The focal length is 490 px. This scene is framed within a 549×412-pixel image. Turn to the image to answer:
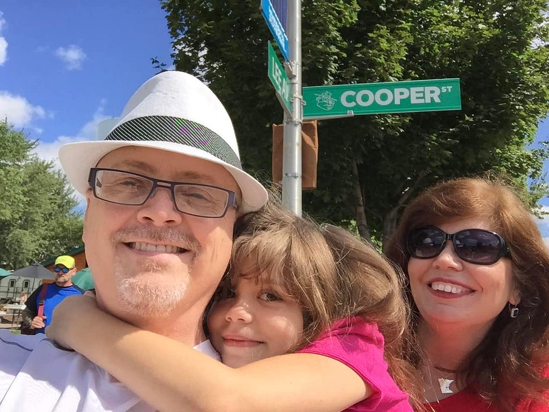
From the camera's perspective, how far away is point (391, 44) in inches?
368

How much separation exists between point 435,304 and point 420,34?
941cm

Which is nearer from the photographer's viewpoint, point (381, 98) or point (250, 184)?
point (250, 184)

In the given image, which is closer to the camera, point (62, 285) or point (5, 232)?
point (62, 285)

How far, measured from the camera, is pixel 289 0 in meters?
4.72

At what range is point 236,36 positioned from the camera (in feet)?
31.2

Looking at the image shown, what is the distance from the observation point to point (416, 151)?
993 cm

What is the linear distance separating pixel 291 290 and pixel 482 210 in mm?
1110

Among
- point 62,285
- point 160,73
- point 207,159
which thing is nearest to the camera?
point 207,159

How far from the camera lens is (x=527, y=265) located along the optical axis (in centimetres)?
224

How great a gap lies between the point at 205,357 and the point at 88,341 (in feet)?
1.13

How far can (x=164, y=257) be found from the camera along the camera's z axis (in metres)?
1.43

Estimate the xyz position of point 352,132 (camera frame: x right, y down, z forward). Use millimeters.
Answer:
(1582, -1485, 9875)

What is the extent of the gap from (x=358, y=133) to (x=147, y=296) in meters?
8.84

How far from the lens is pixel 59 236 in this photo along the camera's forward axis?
39.3m

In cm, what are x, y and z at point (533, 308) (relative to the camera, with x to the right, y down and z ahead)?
(120, 47, 225)

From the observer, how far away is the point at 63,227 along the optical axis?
128 ft

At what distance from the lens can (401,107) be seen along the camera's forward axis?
458 cm

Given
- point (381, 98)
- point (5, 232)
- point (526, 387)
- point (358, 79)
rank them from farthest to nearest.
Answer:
point (5, 232) → point (358, 79) → point (381, 98) → point (526, 387)

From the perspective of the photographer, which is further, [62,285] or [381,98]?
[62,285]

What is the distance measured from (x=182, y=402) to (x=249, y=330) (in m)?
0.40

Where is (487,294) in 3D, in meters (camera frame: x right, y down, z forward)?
(0.94, 0.39, 2.15)

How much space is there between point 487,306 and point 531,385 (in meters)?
0.35
